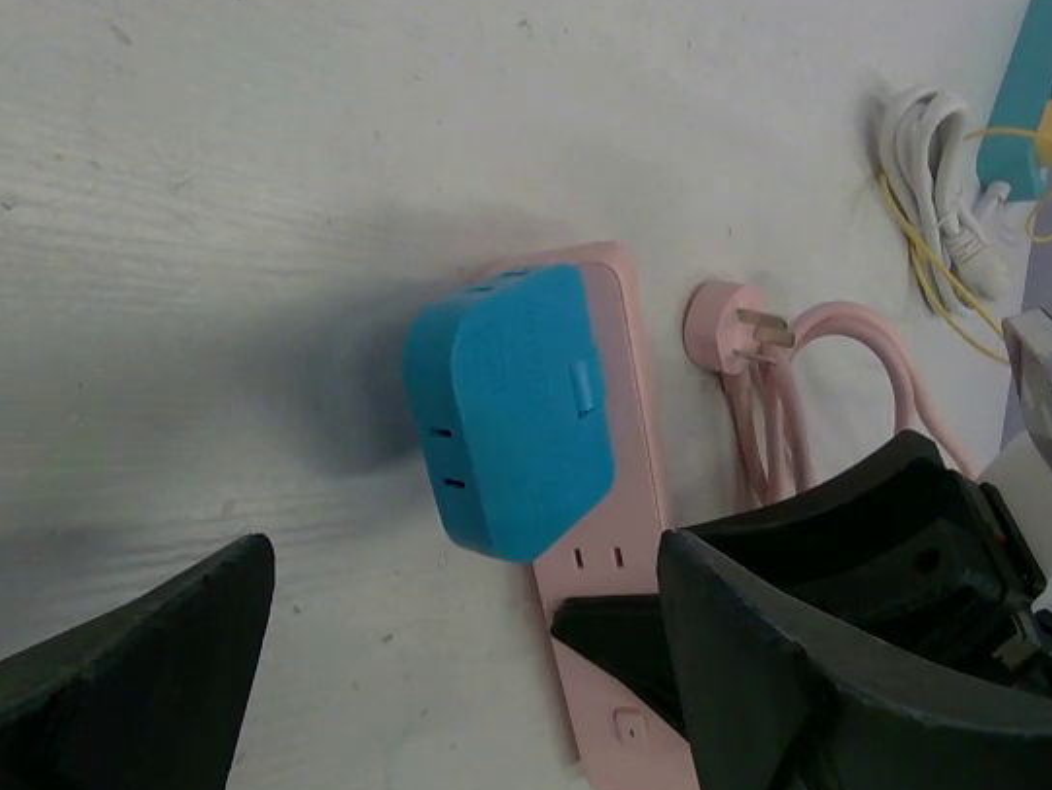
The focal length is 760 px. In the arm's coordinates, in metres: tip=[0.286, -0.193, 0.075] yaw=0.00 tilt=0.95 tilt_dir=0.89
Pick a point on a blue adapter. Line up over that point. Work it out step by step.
Blue adapter: at (502, 370)
Where the gripper would land: (302, 479)
Offset right in the picture ~ 0.022 m
Offset up in the picture ~ 0.031 m
Picture right, in the arm's axes = (cos(yaw), sin(yaw)) = (cos(0.00), sin(0.00)) = (1.000, 0.000)
Picture up, in the arm's axes = (-sin(yaw), cos(yaw)) = (0.000, 1.000)
Move = offset right * picture right + offset up * picture up = 0.022 * (1.000, 0.000) + 0.031 * (0.000, 1.000) = (0.022, 0.031) m
Target = tip + move = (0.286, -0.193) + (0.022, 0.031) = (0.308, -0.162) m
Length of the move = sqrt(0.022**2 + 0.031**2) = 0.038 m
Lined up before the move (within 0.02 m)? 0.038 >= 0.02, so no
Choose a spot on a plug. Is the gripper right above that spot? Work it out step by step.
Plug: at (726, 331)
Where the gripper would land: (302, 479)
Offset right in the picture ~ 0.172 m
Offset up in the picture ~ 0.035 m
Picture right, in the arm's axes = (cos(yaw), sin(yaw)) = (cos(0.00), sin(0.00)) = (1.000, 0.000)
Picture up, in the arm's axes = (-sin(yaw), cos(yaw)) = (0.000, 1.000)
Move = offset right * picture right + offset up * picture up = 0.172 * (1.000, 0.000) + 0.035 * (0.000, 1.000) = (0.172, 0.035) m
Target = tip + move = (0.286, -0.193) + (0.172, 0.035) = (0.458, -0.158) m
Length of the move = sqrt(0.172**2 + 0.035**2) = 0.176 m
Lined up (within 0.02 m)? 0.176 >= 0.02, so no
